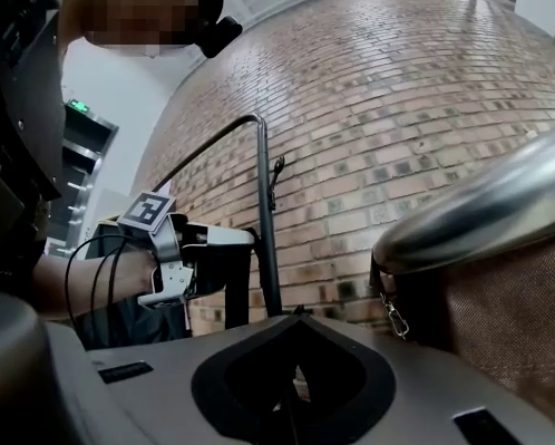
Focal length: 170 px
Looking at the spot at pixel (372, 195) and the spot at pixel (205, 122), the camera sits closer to the spot at pixel (372, 195).
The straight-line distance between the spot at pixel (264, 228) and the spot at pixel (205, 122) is 135.3 centimetres.
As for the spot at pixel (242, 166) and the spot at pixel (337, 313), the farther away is the spot at pixel (242, 166).
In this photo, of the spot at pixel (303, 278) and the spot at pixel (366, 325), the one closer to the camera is the spot at pixel (366, 325).
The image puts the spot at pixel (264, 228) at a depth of 31.2 centimetres.
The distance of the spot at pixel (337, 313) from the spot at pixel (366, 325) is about 8.4 centimetres.
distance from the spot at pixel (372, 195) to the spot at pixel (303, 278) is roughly 32.2 centimetres
